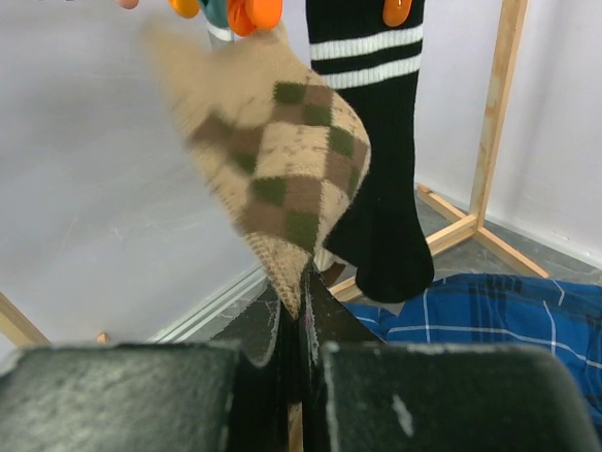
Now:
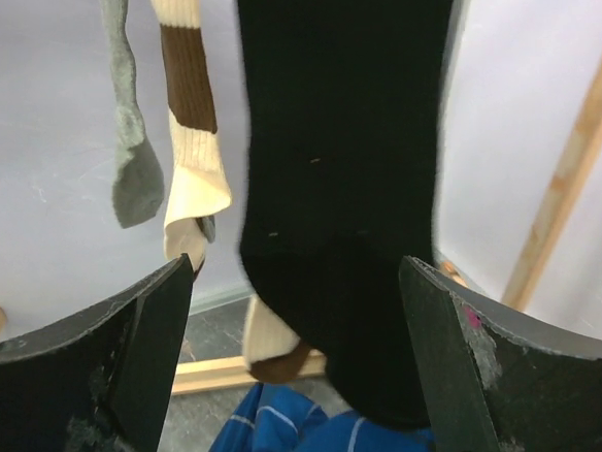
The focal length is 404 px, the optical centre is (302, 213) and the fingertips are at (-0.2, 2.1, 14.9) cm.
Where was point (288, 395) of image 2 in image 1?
[359, 307]
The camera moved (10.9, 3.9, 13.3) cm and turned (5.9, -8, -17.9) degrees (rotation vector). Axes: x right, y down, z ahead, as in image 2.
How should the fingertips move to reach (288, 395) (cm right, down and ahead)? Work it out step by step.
Same point in image 1: (359, 307)
Lens distortion: small
Without the rotation = (359, 307) rotated by (-5.9, 8, 17.9) degrees = (379, 377)
Shift in x = 379 - 288 = 91 px
Pixels from centre = 379 - 302 = 77 px
Depth = (focal length * move right - pixels from centre * move ahead) / shift = (404 * 10.9 - 77 * 13.3) / 91 = (4403.6 - 1024.1) / 91 = 3379.5 / 91 = 37.1 cm
Right of the camera = (x - centre x) * depth / focal length = (288 - 302) * 37.1 / 404 = -1.3 cm
Down from the camera = (y - centre y) * depth / focal length = (395 - 213) * 37.1 / 404 = 16.7 cm
Offset = (right, down, depth) - fingertips = (-1.3, 16.7, 37.1) - (-0.2, 2.1, 14.9) = (-1.1, 14.6, 22.2) cm
If I closed now, would that point be between the fingertips? no
